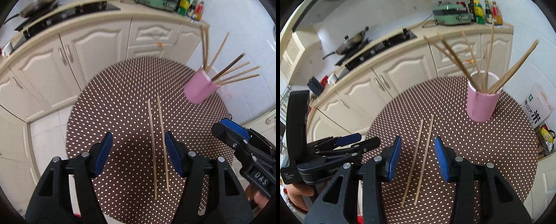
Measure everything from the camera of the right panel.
What's the camera depth reading for the dotted table at (504, 146), in cm? Digits only.
18.6
Now find how far the dotted table at (504, 146) is from the pink cup at (482, 105). Measure in cm. Digits only.
12.6
Give me the range from the camera to the pink cup at (482, 105). Measure in cm. Digits only.
19.4
Tell me how far into the scene the point at (351, 53) sits, measured from the camera. Measure in cm. Digits only.
59.8
